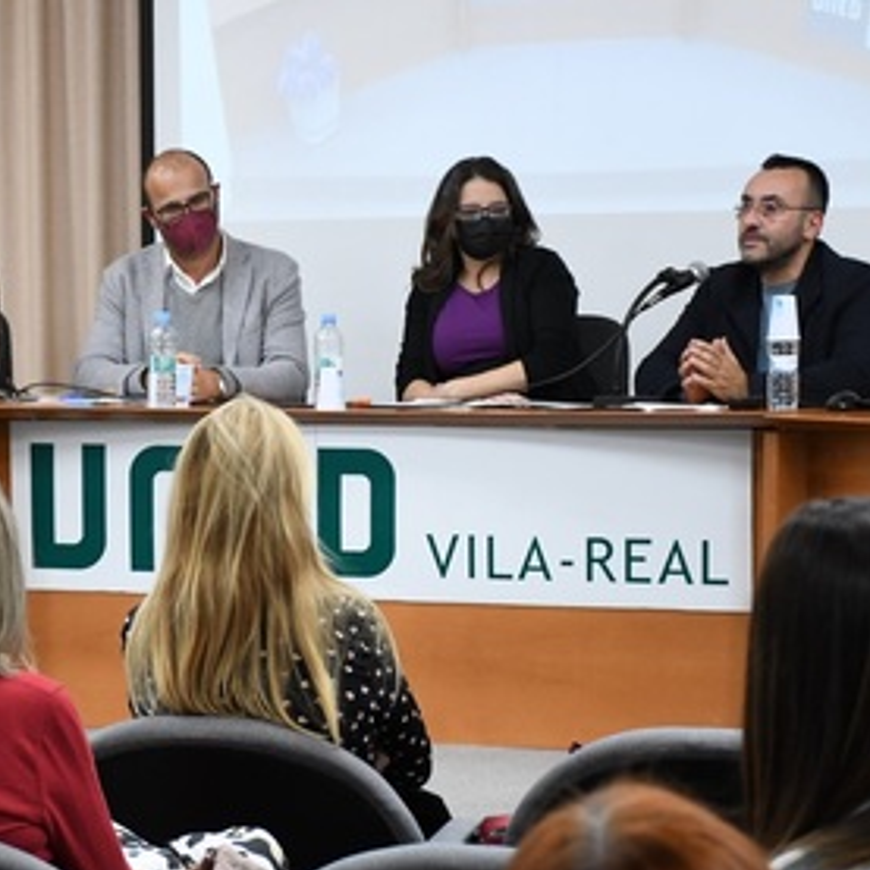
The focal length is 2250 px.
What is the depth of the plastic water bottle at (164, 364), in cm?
505.9
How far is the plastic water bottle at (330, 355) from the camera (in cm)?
496.9
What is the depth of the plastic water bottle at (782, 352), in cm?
478.9
